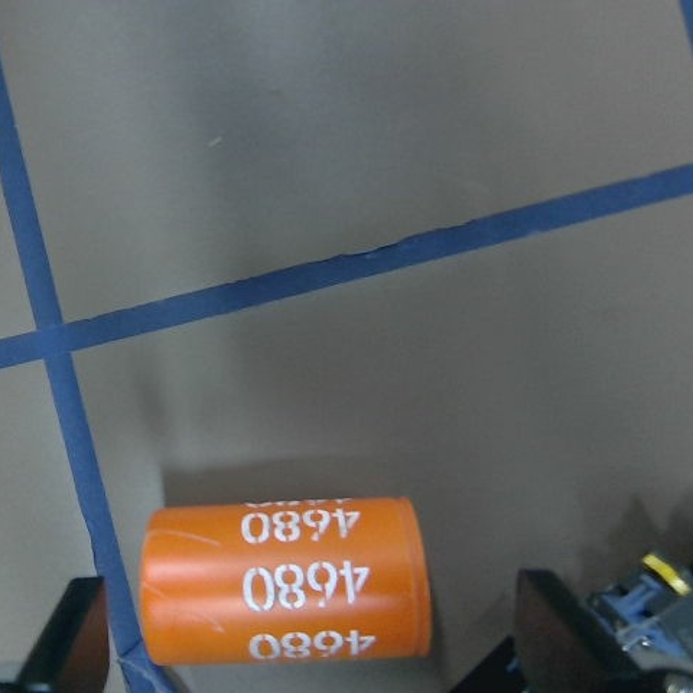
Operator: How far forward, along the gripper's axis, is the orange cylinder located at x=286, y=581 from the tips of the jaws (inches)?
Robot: 0.9 inches
